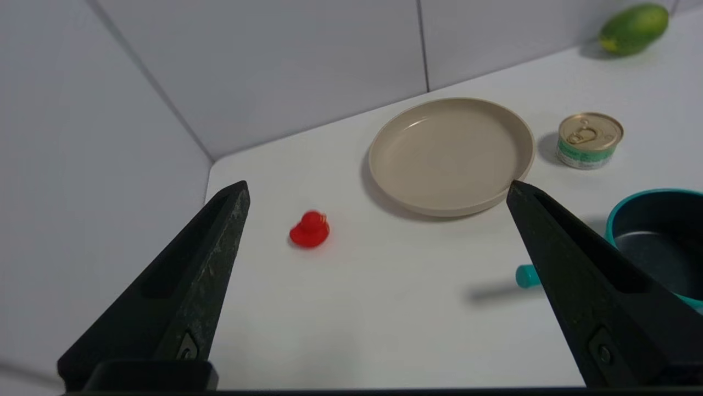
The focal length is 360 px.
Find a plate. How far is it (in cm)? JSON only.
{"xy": [451, 154], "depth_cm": 48.8}
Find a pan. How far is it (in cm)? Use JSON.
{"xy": [659, 231], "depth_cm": 34.9}
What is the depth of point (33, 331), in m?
0.278
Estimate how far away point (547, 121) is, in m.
0.488
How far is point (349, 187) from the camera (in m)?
0.505
